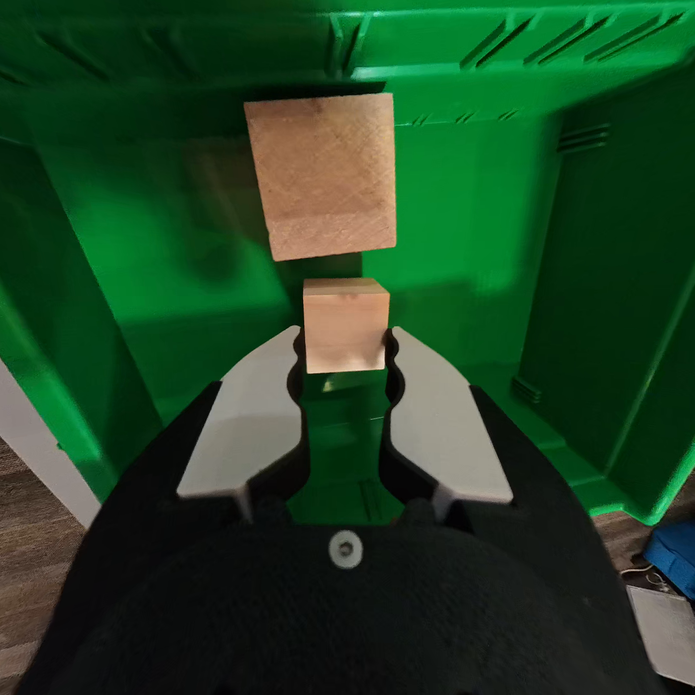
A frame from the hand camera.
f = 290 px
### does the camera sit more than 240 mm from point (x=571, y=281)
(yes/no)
No.

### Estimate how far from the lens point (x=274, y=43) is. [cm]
Maybe 7.8 cm.

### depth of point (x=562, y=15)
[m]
That's 0.078 m.

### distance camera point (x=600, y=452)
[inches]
Depth: 6.8 in.

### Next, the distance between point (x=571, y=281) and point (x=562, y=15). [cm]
I get 13.0 cm.

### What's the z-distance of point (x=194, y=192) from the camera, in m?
That's 0.145 m.

